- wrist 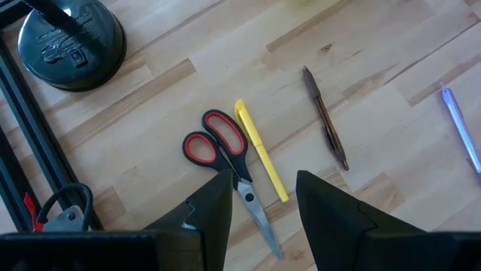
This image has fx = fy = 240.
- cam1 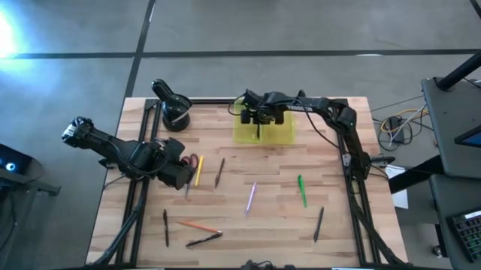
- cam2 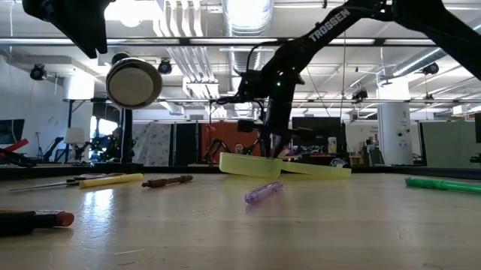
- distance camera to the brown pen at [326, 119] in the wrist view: 30.7 centimeters
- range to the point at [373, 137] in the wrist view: 30.6 centimeters
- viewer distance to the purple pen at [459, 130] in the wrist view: 30.2 centimeters
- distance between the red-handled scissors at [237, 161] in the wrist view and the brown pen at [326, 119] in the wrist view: 12.4 centimeters
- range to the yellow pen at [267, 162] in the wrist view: 29.7 centimeters
